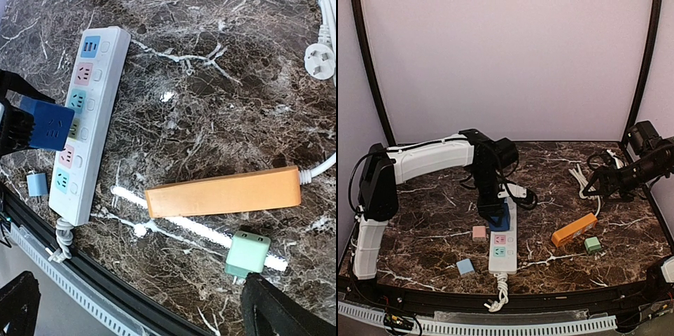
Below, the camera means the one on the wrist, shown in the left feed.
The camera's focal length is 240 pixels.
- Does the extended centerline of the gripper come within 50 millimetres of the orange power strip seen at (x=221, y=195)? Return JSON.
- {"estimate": false}
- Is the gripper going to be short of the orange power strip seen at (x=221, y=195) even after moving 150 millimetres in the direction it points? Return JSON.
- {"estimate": false}
